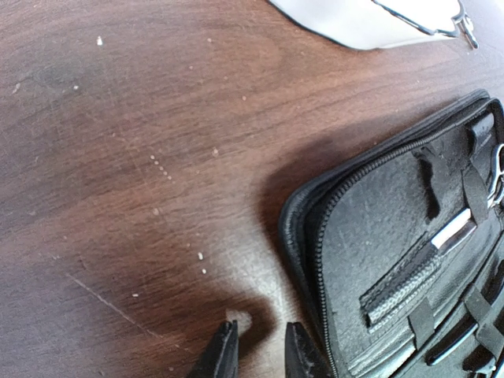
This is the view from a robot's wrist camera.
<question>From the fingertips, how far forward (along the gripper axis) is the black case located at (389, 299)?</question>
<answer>1.6 cm</answer>
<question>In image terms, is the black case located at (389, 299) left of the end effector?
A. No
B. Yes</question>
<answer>A</answer>
